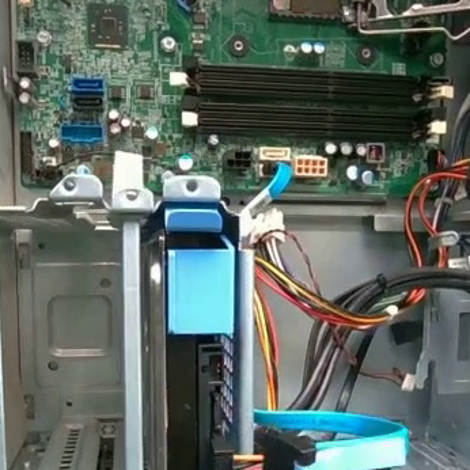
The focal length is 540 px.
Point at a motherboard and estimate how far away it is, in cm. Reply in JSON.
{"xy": [224, 74], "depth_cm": 29.6}
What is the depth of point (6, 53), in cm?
27.5
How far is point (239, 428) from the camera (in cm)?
18.0
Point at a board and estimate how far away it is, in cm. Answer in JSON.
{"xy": [59, 19], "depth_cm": 28.6}
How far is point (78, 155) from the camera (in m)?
0.292
